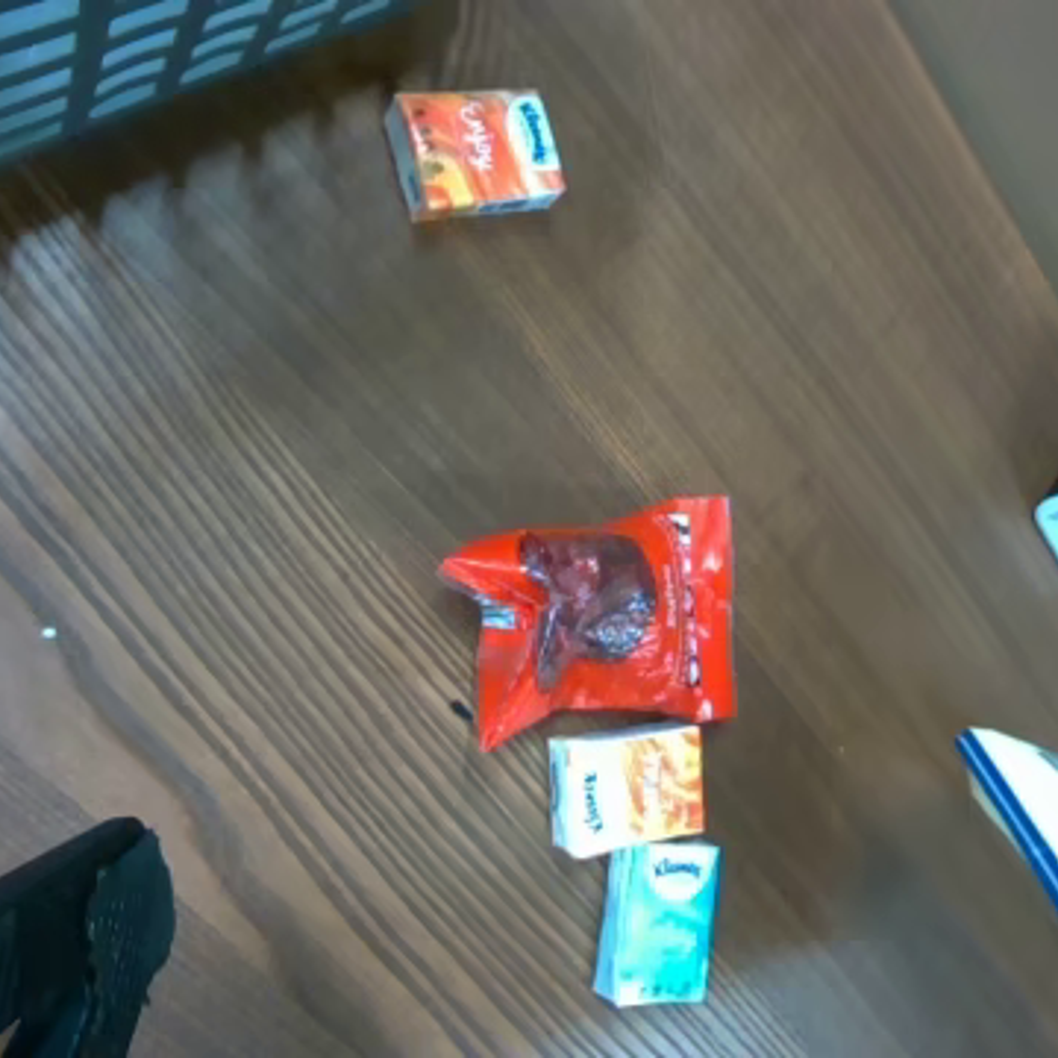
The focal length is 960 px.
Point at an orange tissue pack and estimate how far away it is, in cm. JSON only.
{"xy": [471, 136], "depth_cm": 43.6}
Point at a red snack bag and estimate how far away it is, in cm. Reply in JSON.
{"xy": [606, 601], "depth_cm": 42.6}
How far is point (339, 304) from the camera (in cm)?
42.5
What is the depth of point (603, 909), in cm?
46.2
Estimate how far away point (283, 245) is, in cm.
41.4
